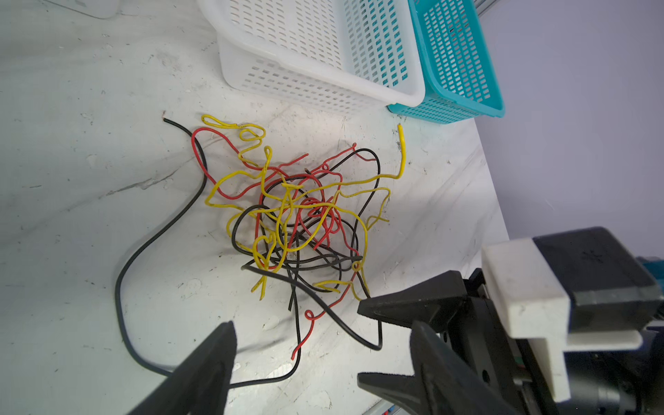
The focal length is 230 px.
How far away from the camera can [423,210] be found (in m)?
0.420

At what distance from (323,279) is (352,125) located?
0.734ft

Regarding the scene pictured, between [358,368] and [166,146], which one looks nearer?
[166,146]

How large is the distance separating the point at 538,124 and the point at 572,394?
66.7 cm

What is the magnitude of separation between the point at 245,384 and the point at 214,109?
0.862 feet

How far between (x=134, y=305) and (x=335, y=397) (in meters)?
0.218

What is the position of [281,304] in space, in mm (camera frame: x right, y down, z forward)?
(-48, 100, 250)

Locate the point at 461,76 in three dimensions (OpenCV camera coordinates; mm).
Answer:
(296, -261, 510)

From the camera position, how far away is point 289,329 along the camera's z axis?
9.80 inches

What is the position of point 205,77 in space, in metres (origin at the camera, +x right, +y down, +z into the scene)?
(-0.134, -0.132, 0.261)

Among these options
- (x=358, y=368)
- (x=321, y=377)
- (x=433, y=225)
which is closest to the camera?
(x=321, y=377)

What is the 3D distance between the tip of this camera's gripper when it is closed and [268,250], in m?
0.168

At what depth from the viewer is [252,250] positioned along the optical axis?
0.240 metres

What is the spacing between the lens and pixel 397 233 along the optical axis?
372mm

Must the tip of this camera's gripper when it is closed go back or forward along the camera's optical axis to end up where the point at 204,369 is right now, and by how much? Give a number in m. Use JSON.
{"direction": "back", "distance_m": 0.022}

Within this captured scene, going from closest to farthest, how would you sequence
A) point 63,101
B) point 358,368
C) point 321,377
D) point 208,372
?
point 208,372 < point 63,101 < point 321,377 < point 358,368

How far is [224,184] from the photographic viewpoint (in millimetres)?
247

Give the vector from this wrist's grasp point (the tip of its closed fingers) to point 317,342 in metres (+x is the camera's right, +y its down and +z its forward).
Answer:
(-0.009, 0.094, 0.168)

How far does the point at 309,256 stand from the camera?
0.916ft

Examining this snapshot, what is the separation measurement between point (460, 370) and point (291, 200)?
0.730ft

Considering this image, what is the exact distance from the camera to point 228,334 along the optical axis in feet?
0.292

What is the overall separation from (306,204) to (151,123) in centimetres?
17.0

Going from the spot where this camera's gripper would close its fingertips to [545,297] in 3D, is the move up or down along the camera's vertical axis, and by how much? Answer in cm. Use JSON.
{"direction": "up", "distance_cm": 1.9}

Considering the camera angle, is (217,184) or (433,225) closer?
(217,184)

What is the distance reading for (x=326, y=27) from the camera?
377mm

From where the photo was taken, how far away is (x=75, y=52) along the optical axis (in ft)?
0.668

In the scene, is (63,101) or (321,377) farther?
(321,377)
